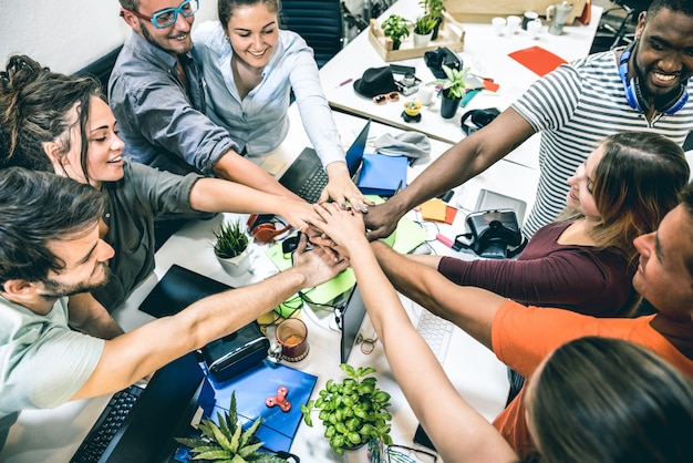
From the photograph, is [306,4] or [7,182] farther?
[306,4]

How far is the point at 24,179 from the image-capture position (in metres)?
0.98

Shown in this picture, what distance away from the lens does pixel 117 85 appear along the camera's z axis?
1.62 metres

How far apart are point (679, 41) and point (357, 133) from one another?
143 cm

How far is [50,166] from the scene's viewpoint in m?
1.25

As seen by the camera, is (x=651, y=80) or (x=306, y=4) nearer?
(x=651, y=80)

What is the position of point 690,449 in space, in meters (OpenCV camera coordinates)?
(0.44, 0.28, 0.54)

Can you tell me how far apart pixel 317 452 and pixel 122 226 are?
994 millimetres

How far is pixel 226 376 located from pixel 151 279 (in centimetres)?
55

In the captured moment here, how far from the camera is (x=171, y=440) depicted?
44.4 inches

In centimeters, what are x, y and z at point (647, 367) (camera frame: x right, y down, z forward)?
(42, 19, 59)

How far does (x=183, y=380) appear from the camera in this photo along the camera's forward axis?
1.13 m

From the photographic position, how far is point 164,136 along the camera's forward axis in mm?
1608

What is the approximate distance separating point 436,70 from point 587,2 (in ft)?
4.77

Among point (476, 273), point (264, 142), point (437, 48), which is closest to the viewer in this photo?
point (476, 273)

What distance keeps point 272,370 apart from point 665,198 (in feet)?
4.18

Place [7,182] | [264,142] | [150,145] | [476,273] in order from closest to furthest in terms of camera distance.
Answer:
[7,182] < [476,273] < [150,145] < [264,142]

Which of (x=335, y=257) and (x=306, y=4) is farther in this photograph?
(x=306, y=4)

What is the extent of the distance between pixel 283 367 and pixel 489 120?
5.60ft

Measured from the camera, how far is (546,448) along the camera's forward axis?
2.02 ft

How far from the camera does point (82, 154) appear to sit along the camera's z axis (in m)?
1.28

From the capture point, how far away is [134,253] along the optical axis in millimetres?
1502

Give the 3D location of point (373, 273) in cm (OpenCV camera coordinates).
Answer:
(8, 12, 120)
